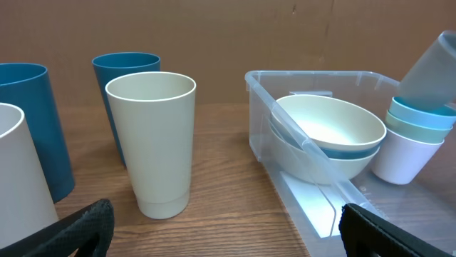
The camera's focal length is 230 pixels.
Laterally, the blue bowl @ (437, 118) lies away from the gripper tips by 26.8 centimetres to the right.
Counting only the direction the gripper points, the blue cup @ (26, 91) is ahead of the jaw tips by 15.4 centimetres.
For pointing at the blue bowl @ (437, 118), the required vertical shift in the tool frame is down.
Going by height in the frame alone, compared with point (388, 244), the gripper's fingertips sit higher.
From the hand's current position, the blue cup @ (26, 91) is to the left.
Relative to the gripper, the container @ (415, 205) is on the right.
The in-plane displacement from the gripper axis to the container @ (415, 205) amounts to 27.2 centimetres to the right and 17.4 centimetres down.
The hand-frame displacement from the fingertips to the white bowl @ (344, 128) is 20.2 centimetres to the right, 10.3 centimetres down and 29.2 centimetres forward.
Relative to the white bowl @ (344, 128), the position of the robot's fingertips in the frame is lower.
